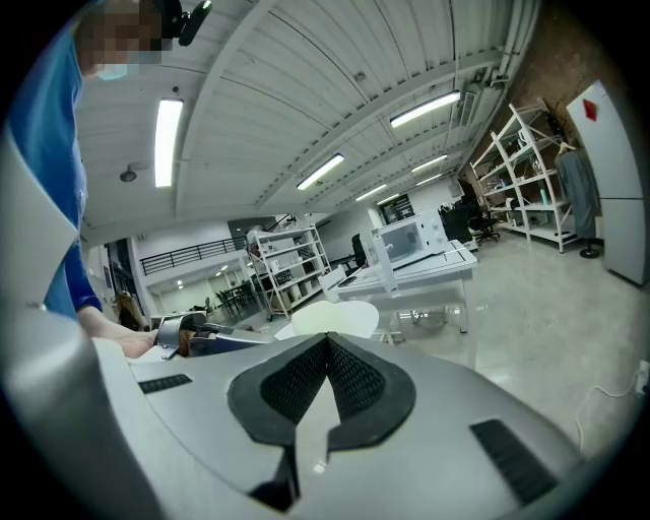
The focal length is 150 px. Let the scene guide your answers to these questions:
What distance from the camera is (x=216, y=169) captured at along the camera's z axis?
1.942 m

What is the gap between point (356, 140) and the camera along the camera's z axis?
261.5 cm

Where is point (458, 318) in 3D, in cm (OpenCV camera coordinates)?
(124.3, 56.8, 114.9)

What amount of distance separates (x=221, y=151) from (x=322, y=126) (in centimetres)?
156.8

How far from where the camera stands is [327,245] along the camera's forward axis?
579.6 cm

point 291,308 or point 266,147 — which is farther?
point 291,308

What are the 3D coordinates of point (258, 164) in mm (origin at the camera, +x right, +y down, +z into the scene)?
(-1232, -1680, 2327)

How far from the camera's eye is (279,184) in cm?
307.2

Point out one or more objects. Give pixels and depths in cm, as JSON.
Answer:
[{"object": "white box-shaped appliance", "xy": [412, 239], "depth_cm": 82.5}]

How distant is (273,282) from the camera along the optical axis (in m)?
3.132

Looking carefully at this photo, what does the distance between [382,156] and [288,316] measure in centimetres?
453.2

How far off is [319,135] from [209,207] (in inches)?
106.93

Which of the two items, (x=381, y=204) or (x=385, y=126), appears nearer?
(x=385, y=126)

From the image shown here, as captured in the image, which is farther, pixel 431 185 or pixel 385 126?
pixel 431 185

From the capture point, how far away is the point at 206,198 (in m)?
2.510

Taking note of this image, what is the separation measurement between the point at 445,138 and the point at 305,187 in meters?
4.112

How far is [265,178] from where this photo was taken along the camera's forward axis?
2.836 meters

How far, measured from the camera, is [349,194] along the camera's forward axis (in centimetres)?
512.8
